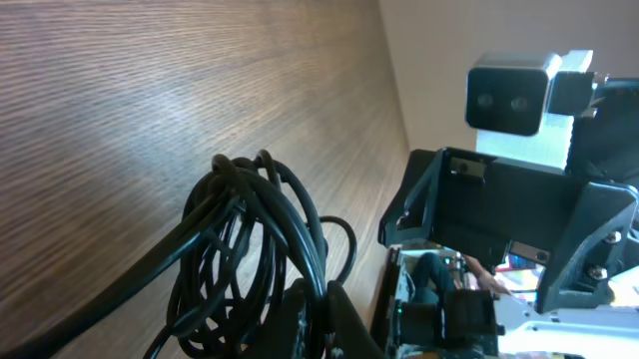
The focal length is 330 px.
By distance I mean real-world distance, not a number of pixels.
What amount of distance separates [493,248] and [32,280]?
23.9cm

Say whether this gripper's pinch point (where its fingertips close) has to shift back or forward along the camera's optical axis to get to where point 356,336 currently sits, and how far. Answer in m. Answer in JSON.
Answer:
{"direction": "back", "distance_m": 0.034}

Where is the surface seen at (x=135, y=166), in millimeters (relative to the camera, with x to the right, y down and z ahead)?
(-99, -8, 173)

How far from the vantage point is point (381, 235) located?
180mm

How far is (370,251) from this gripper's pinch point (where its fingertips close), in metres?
0.420

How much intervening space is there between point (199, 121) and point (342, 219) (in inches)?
9.39

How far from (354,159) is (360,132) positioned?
0.197ft

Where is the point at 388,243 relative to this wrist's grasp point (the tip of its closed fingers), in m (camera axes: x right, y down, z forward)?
(0.040, 0.003, 0.090)

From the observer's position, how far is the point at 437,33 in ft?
2.331

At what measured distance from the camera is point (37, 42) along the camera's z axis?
13.9 centimetres

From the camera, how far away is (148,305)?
0.170 m

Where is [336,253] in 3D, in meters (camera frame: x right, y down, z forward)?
(0.020, 0.089, 0.391)

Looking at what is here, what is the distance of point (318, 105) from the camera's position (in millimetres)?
385

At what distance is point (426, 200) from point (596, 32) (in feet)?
2.224

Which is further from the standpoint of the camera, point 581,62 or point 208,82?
point 208,82

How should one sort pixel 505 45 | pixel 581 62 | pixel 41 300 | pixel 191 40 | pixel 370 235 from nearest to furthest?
pixel 41 300 < pixel 581 62 < pixel 191 40 < pixel 370 235 < pixel 505 45

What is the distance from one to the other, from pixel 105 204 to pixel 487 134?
21.8cm

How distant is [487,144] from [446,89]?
0.615 m

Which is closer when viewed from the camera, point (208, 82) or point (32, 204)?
point (32, 204)

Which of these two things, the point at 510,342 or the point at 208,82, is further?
the point at 510,342

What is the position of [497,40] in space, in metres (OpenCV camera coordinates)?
(0.375, -0.296, 0.679)

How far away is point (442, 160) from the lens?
0.220 meters

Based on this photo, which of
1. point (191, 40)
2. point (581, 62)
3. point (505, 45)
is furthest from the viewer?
point (505, 45)

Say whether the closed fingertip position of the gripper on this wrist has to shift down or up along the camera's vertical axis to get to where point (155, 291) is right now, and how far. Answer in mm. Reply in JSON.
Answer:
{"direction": "down", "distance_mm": 27}

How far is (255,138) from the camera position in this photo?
0.270m

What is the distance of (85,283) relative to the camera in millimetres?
145

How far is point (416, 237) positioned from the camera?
214 millimetres
